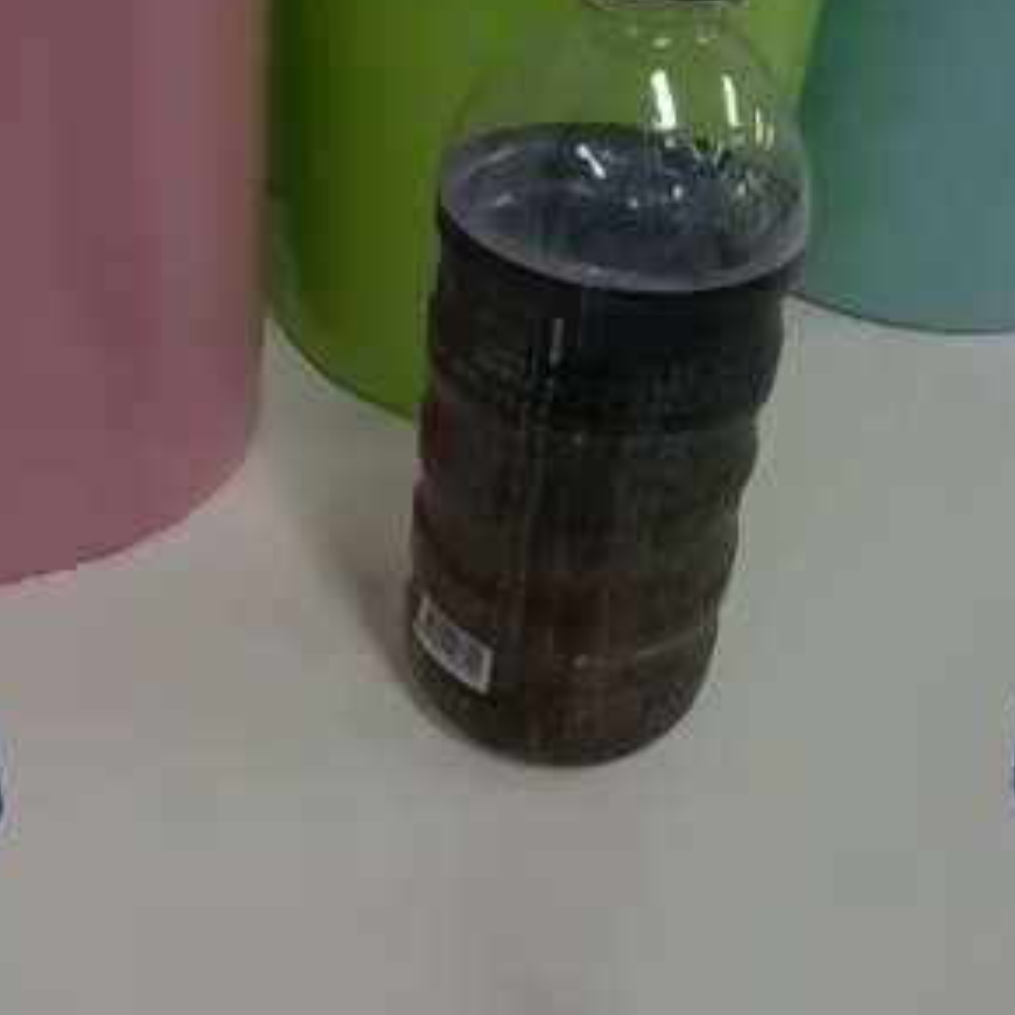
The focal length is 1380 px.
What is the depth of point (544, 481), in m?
0.250
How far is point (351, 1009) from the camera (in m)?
0.237
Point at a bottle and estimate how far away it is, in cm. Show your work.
Location: (621, 243)
Edges: (438, 283), (783, 311)
Apparent size = sqrt((783 - 438)^2 + (311 - 283)^2) = 346 px
True size ≈ 6.2 cm
Distance from the camera = focal length * true size / apparent size = 1380 * 6.2 / 346 = 24.7 cm
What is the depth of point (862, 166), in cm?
43.9
